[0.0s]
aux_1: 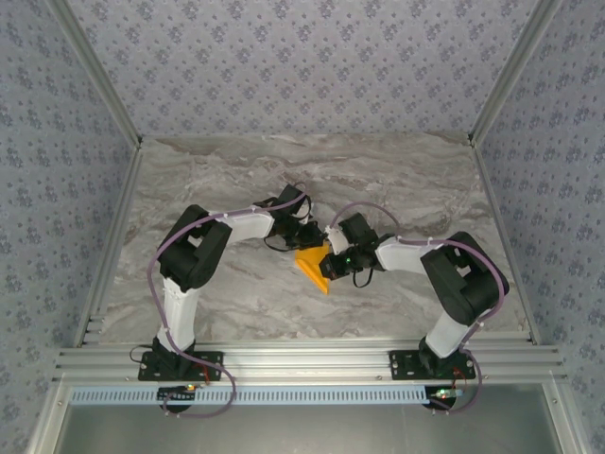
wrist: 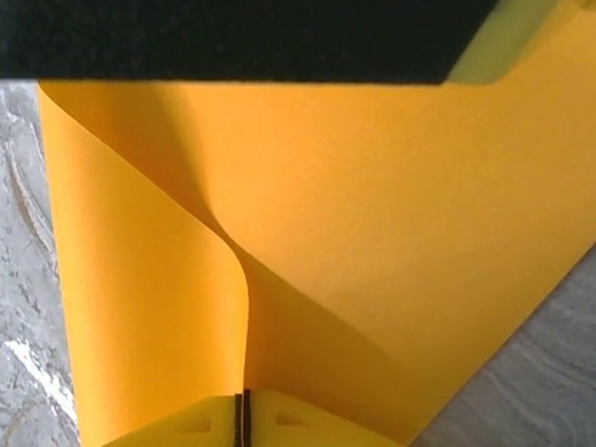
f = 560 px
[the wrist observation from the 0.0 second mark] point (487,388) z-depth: 8 cm.
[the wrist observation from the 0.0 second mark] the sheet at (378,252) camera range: 9 cm.
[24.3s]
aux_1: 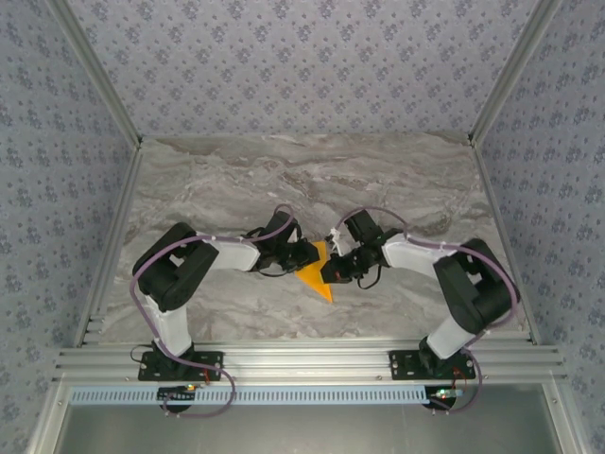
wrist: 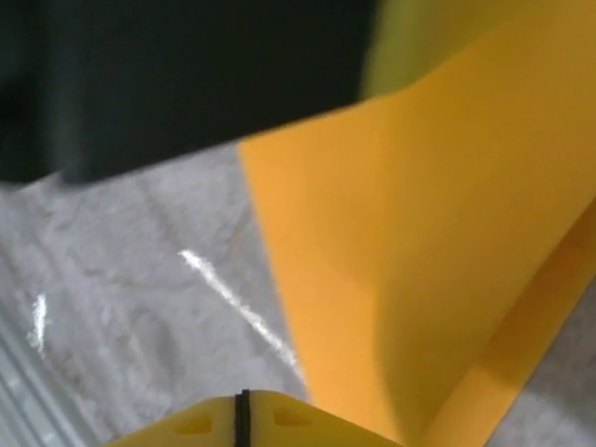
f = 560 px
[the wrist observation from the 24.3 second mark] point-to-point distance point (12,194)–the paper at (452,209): 20 cm.
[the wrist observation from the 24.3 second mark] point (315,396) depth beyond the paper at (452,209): 3 cm.
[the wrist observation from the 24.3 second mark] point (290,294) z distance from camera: 14 cm.
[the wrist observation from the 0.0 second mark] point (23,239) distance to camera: 12 cm.
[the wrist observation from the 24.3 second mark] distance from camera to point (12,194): 23 cm.
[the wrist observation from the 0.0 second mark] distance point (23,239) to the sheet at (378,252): 8 cm.
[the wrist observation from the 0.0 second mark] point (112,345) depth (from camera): 10 cm.
